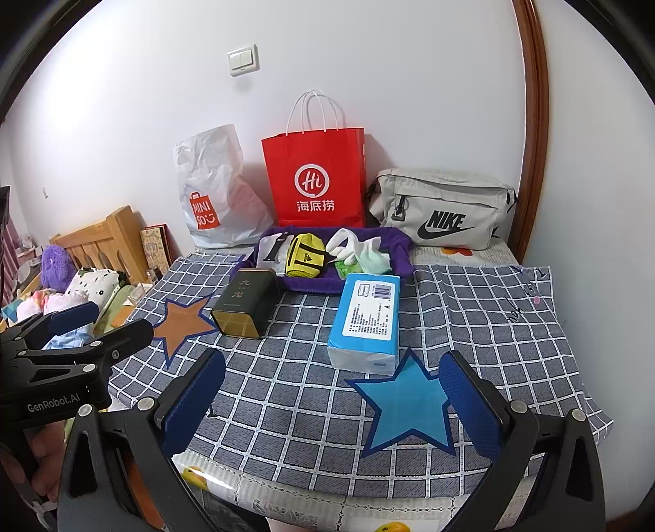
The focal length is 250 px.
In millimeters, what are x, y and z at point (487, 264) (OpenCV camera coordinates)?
(364, -34, 514)

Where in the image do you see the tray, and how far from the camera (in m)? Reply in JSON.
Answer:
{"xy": [400, 256], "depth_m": 0.508}

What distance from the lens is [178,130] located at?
61.0 centimetres

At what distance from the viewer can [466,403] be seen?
0.261ft

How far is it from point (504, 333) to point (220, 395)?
457mm

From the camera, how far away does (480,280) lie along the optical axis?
0.47 meters

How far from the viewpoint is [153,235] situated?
33.04 inches

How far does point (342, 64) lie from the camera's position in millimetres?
468

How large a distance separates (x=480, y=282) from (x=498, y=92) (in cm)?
52.4

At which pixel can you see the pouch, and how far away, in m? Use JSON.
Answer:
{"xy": [305, 256], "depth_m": 0.525}

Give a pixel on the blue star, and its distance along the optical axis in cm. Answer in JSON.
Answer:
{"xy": [403, 409], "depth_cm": 28.0}

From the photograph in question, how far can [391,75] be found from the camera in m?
0.47

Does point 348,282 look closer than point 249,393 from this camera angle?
No

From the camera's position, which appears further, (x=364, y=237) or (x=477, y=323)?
(x=364, y=237)

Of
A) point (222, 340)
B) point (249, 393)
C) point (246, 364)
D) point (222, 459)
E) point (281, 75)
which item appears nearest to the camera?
point (222, 459)

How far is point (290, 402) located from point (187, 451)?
0.17 metres

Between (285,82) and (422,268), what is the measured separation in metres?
0.59

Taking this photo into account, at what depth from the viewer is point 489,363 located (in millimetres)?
311

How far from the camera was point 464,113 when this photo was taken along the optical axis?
0.49 m

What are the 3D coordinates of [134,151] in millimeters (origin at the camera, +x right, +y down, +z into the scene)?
(-768, -495, 657)

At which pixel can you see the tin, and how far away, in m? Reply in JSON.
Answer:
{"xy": [245, 302], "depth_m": 0.381}

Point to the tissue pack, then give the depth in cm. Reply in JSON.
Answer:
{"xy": [367, 319], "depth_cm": 34.0}
